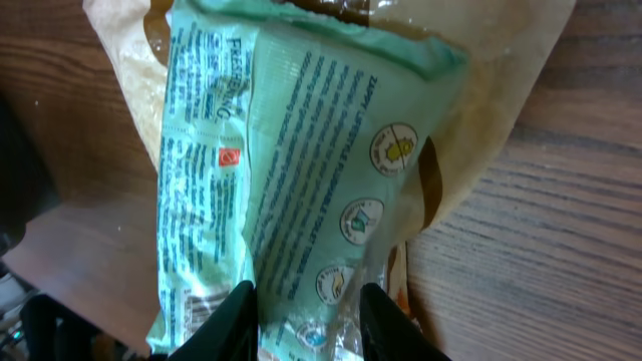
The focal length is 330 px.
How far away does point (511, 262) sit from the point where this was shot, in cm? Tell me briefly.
Looking through the camera, point (511, 262) is about 11.5cm away.
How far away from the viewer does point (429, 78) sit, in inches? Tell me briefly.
In camera coordinates, point (429, 78) has a depth of 2.9in.
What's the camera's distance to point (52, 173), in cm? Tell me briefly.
Relative to the camera, point (52, 173) sits at a depth of 26.5cm.
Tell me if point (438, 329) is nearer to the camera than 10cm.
No
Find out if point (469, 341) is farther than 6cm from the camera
Yes
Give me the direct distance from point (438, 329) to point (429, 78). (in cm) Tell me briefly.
As the crow flies, point (438, 329) to point (429, 78) is 12.3cm.
